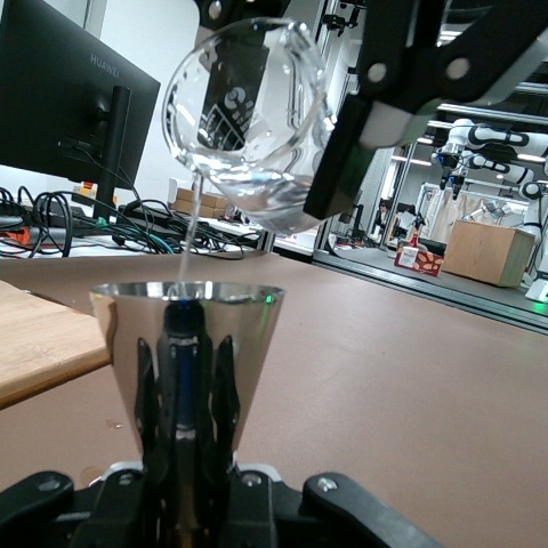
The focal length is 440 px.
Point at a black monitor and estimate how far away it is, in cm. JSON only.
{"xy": [67, 111], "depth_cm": 97.3}
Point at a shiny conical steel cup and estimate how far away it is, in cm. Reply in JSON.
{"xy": [187, 341], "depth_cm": 8.3}
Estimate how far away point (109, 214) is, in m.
1.066
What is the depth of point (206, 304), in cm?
8.1
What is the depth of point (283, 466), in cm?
27.6
